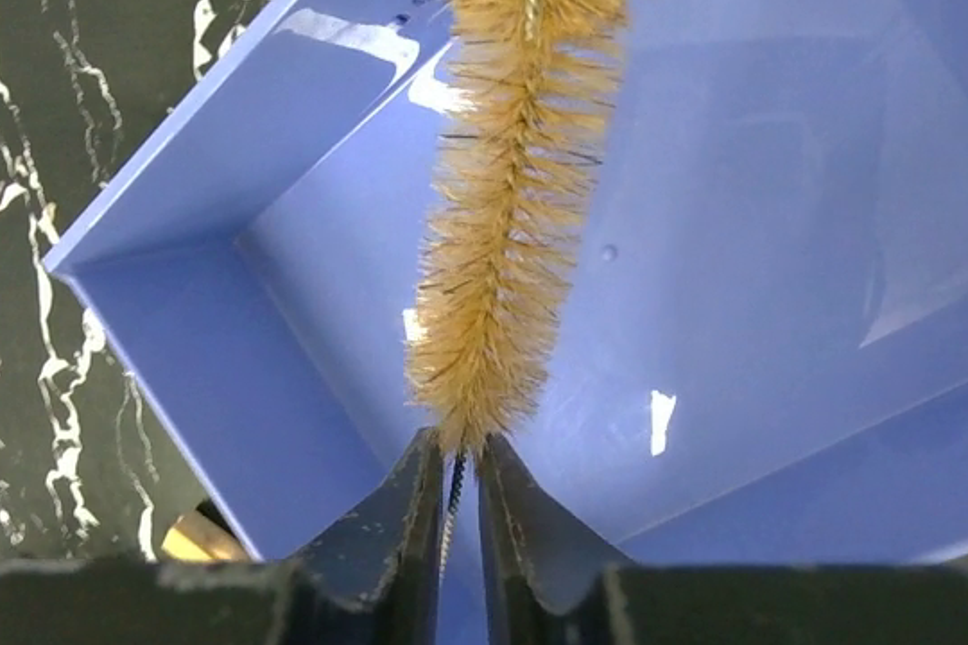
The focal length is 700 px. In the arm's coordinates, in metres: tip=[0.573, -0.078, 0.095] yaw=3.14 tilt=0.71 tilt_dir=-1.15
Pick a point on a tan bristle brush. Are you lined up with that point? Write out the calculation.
Tan bristle brush: at (515, 165)
Where the gripper would land, going straight down: (545, 359)
Gap right in the image ~ 0.018 m, after correcting for the viewing angle (in raw pixels, the point is left of the landing spot)
Gap up in the image ~ 0.056 m
Image right, in the arm's axes = (cos(yaw), sin(yaw)) = (cos(3.14), sin(3.14)) = (-1.000, 0.002)
Image up, in the arm's axes = (-sin(yaw), cos(yaw)) = (-0.002, -1.000)
Move = gap right * image right + gap up * image up = 0.018 * (-1.000, 0.002) + 0.056 * (-0.002, -1.000) = (-0.018, -0.056) m
Target = tip + move = (0.573, -0.078) + (-0.018, -0.056) = (0.555, -0.134) m
Length of the move = sqrt((-0.018)**2 + (-0.056)**2) = 0.059 m
Lined up (within 0.02 m)? 0.059 >= 0.02, so no
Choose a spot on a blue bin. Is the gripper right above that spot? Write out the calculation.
Blue bin: at (820, 183)
Where the gripper would land, going straight down: (545, 359)
Gap right in the image ~ 0.073 m
Gap up in the image ~ 0.053 m
Image right, in the arm's axes = (cos(yaw), sin(yaw)) = (cos(3.14), sin(3.14)) = (-1.000, 0.002)
Image up, in the arm's axes = (-sin(yaw), cos(yaw)) = (-0.002, -1.000)
Move = gap right * image right + gap up * image up = 0.073 * (-1.000, 0.002) + 0.053 * (-0.002, -1.000) = (-0.073, -0.053) m
Target = tip + move = (0.573, -0.078) + (-0.073, -0.053) = (0.500, -0.131) m
Length of the move = sqrt((-0.073)**2 + (-0.053)**2) = 0.090 m
Lined up (within 0.02 m)? 0.090 >= 0.02, so no
